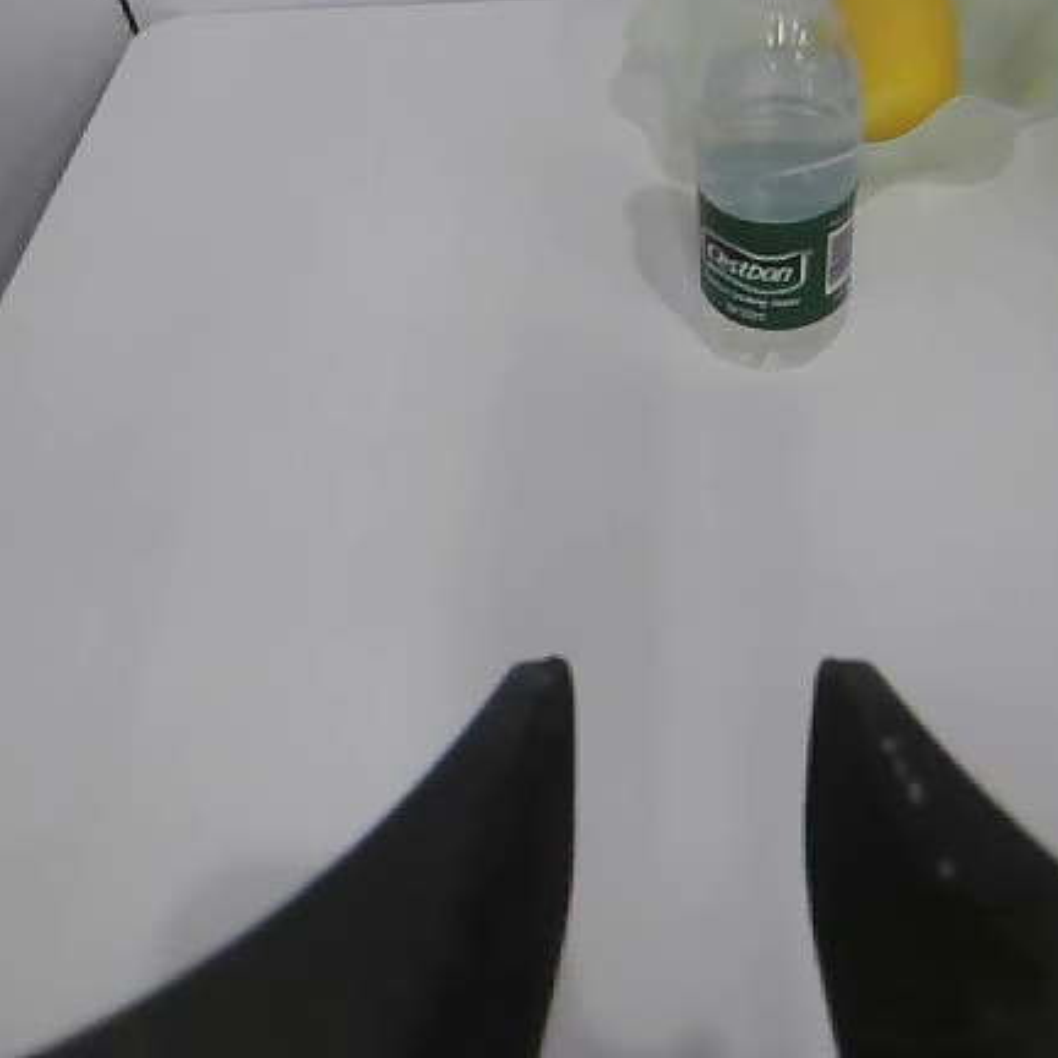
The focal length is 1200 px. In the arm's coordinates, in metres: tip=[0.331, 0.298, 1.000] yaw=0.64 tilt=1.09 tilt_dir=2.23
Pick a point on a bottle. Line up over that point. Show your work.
Bottle: at (777, 116)
Where the gripper would land: below the picture
Gap right in the picture: about 0.029 m
Gap up in the picture: about 0.282 m
Picture right, in the arm's axes = (cos(yaw), sin(yaw)) = (cos(0.64), sin(0.64)) = (0.802, 0.597)
Picture up, in the arm's axes = (-sin(yaw), cos(yaw)) = (-0.597, 0.802)
Move = gap right * picture right + gap up * picture up = 0.029 * (0.802, 0.597) + 0.282 * (-0.597, 0.802) = (-0.145, 0.243) m
Goal = tip + move = (0.331, 0.298) + (-0.145, 0.243) = (0.186, 0.541) m
Distance to move = sqrt((-0.145)^2 + 0.243^2) = 0.283 m
Lined up before moving (within 0.02 m)? 0.283 >= 0.02, so no
